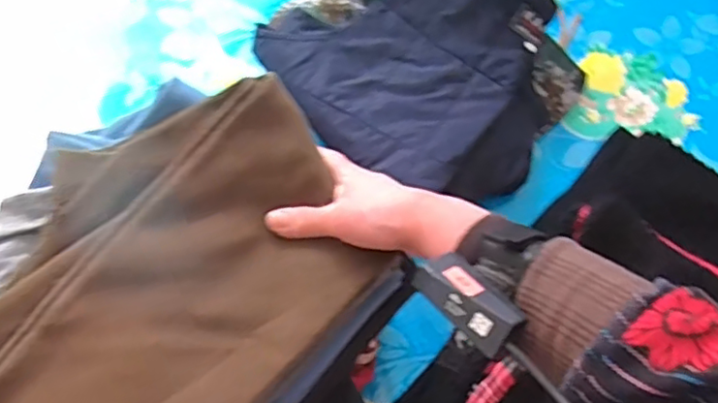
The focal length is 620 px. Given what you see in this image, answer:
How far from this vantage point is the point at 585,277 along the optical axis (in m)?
0.36

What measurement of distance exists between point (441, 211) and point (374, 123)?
0.26 meters

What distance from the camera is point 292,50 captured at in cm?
69.6

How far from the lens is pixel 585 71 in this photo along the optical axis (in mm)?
842

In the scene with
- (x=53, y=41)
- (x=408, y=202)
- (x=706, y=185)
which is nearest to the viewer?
(x=408, y=202)

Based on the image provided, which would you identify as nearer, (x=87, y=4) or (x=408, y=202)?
(x=408, y=202)

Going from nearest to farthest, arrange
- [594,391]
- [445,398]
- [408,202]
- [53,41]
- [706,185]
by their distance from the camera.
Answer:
[594,391]
[408,202]
[445,398]
[706,185]
[53,41]

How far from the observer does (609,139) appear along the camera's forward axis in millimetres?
787

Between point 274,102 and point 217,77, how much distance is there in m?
0.37

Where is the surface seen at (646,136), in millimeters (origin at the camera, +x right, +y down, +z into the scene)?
(362, -82, 751)

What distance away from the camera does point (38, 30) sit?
2.738 feet

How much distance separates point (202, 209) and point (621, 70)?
0.65 meters

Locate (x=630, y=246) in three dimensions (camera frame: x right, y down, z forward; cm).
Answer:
(29.8, 5.0, 65.9)

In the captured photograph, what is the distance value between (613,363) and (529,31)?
0.51m

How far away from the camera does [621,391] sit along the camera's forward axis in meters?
0.32

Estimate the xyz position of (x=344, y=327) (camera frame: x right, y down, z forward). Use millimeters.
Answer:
(-11, 99, 486)

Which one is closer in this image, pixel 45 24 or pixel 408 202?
pixel 408 202

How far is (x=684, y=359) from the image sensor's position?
30.5 centimetres

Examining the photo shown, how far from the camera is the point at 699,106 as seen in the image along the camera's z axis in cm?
82.1

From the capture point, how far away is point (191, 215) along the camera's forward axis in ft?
1.51

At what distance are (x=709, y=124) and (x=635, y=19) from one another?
0.19 meters

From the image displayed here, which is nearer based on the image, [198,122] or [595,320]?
[595,320]

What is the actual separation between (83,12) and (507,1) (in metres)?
0.56
